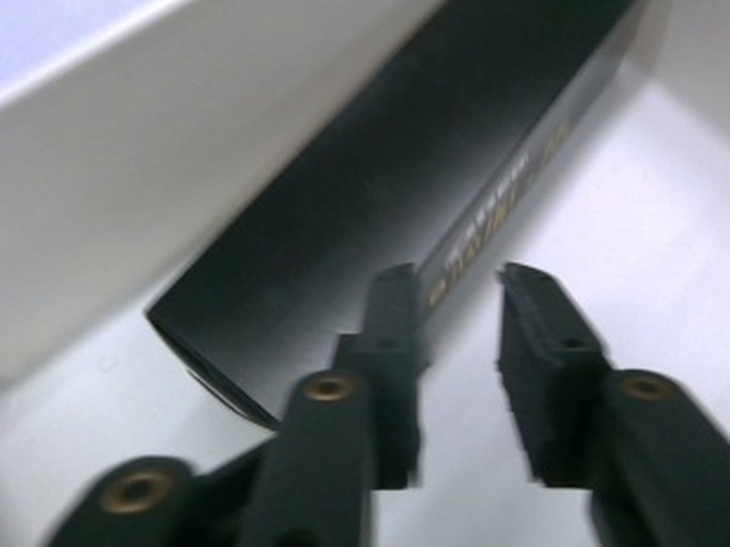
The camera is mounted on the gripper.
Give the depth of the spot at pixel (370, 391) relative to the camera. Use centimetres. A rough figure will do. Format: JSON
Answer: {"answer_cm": 8}
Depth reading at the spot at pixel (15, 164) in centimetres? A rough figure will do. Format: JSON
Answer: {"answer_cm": 14}
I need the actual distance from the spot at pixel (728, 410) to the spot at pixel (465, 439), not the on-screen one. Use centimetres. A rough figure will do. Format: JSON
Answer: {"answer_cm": 9}
